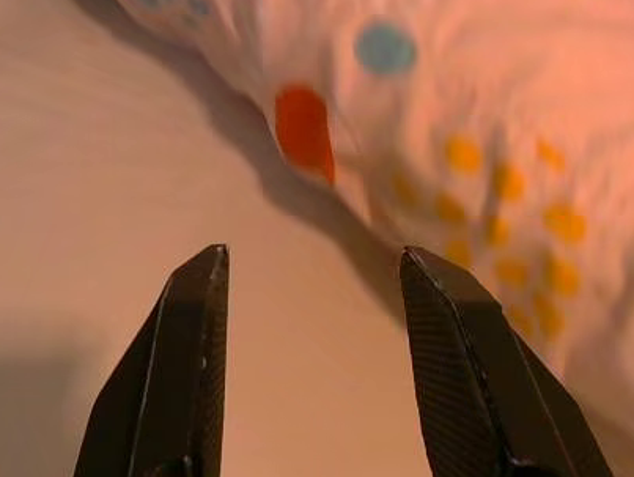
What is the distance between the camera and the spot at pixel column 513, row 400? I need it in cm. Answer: 7.8 centimeters
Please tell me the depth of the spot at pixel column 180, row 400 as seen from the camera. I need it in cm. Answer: 7.6 centimeters
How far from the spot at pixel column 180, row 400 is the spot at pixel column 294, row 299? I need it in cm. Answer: 27.2 centimeters
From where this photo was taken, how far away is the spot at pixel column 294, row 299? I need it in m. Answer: 0.347 meters
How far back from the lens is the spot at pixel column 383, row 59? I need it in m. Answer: 0.282 meters
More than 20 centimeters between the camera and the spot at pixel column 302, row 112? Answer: yep
